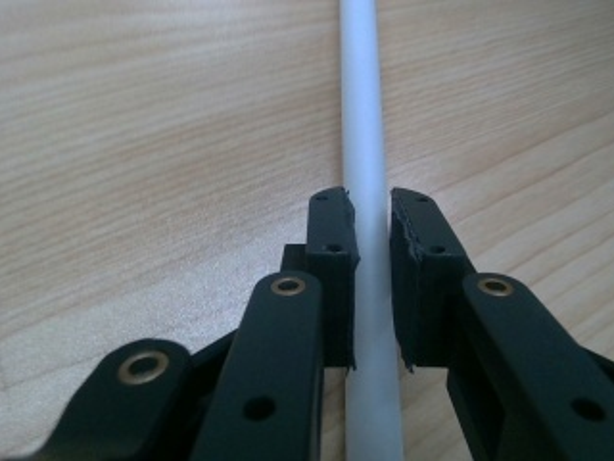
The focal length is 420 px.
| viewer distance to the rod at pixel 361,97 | 12.2 cm |
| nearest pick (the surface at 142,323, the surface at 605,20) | the surface at 142,323 |
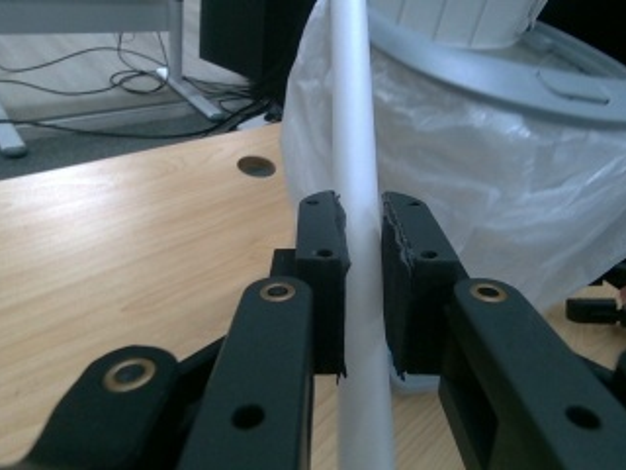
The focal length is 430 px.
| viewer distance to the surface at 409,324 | 8.4 cm |
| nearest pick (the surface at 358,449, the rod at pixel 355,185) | the surface at 358,449 |
